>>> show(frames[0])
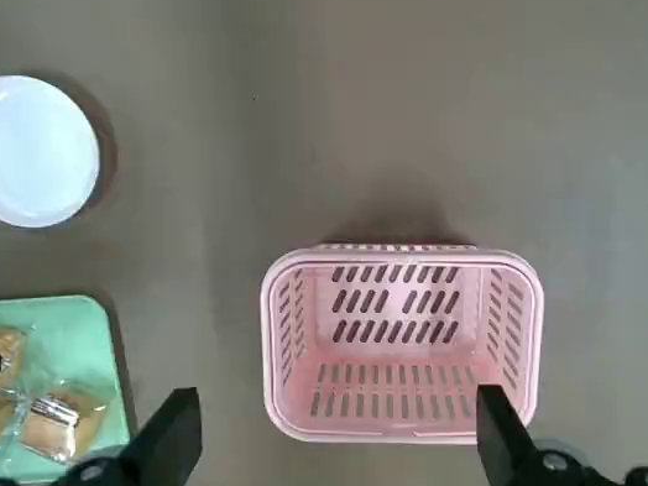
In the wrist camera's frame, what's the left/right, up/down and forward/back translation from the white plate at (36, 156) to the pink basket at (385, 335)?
right by 44.0 cm, down by 23.3 cm, forward by 3.2 cm
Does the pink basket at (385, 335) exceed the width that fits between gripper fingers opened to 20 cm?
yes
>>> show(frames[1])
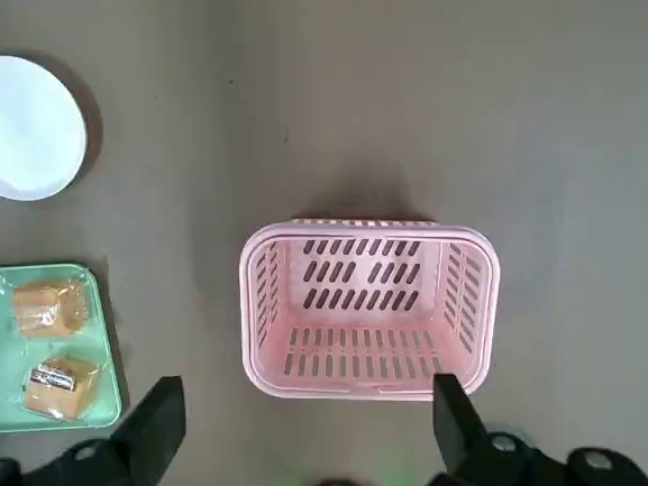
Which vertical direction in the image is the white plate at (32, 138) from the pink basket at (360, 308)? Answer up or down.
up
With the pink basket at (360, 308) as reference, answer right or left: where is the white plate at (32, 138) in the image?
left
